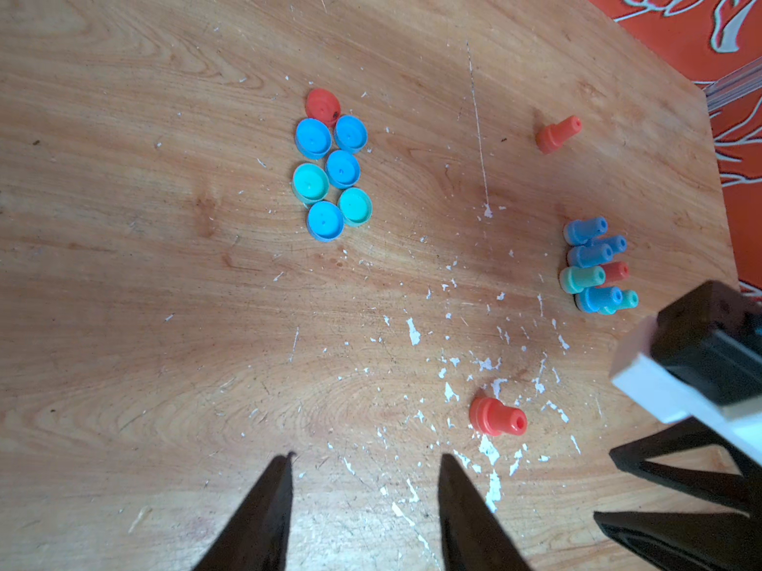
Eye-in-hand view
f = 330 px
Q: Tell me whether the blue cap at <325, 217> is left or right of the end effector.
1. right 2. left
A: 2
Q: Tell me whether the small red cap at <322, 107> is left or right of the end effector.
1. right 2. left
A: 2
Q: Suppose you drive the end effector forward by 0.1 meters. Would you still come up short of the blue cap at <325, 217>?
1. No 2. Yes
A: 2
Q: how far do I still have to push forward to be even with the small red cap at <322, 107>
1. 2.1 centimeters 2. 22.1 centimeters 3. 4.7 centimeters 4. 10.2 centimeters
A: 2
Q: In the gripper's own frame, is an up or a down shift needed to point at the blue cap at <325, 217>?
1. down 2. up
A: 2
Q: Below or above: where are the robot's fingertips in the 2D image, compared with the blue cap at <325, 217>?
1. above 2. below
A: 2
